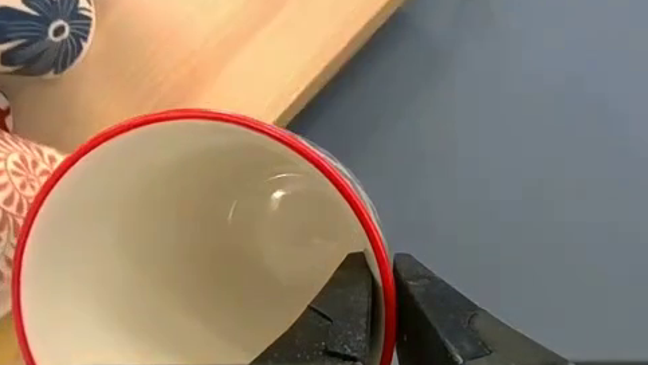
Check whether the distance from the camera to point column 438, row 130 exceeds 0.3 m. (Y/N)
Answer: N
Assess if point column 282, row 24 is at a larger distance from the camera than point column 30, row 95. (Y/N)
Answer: N
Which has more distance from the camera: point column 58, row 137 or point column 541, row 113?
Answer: point column 58, row 137
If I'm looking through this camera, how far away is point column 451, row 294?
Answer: ~0.079 m
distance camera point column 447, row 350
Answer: ~0.062 m
